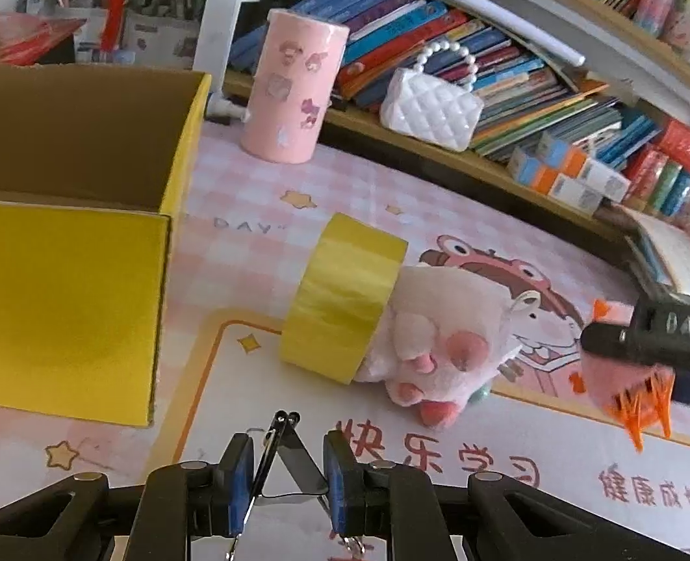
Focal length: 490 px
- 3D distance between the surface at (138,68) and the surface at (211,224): 14.0cm
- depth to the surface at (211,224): 38.3cm
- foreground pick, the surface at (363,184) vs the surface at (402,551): The surface at (402,551)
